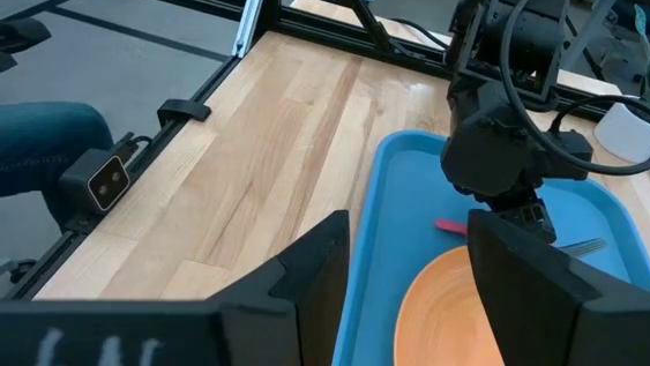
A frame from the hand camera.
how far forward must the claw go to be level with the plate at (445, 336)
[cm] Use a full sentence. Only counting the approach direction, the plate at (445, 336) is forward of the fingertip plane by 16.4cm.
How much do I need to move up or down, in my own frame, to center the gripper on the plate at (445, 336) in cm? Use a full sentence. In the eye-in-hand camera, the up/down gap between the gripper's aim and the plate at (445, 336) is 21.2cm down.
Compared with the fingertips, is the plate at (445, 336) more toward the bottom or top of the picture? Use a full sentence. The plate at (445, 336) is nearer the bottom of the picture than the fingertips.
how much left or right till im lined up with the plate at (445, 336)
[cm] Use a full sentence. In the left-right direction, the plate at (445, 336) is displaced from the claw by 5.6cm right.
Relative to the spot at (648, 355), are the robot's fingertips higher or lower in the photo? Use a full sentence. In the photo, the robot's fingertips appear higher than the spot at (648, 355).
